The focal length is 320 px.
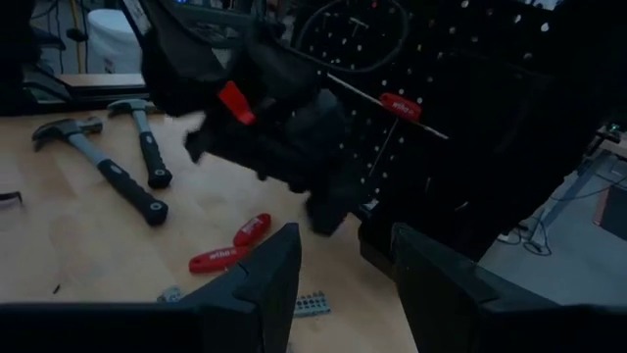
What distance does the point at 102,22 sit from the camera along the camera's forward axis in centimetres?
181.5

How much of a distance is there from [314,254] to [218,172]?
23.0 cm

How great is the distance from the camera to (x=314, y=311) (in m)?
0.365

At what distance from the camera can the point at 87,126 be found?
1.773 feet

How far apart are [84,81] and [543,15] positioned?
817mm

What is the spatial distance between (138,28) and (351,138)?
0.347m

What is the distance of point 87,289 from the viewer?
325 mm

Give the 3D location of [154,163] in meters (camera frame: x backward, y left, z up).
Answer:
(-0.497, 0.253, 0.024)

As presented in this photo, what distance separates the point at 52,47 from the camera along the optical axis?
6.035 feet

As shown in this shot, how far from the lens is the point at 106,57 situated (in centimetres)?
186.3

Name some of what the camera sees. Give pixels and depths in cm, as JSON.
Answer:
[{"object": "red-handled screwdriver", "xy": [402, 106], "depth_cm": 45.0}]

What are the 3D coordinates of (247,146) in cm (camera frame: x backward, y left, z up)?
(-31.1, 6.7, 3.1)

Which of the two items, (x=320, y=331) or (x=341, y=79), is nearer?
(x=320, y=331)

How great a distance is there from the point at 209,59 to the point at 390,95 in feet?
0.855

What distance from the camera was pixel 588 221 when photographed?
9.339 feet

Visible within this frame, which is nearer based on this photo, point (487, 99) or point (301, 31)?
point (487, 99)

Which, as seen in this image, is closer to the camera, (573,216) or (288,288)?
(288,288)

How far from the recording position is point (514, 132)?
29.6 centimetres
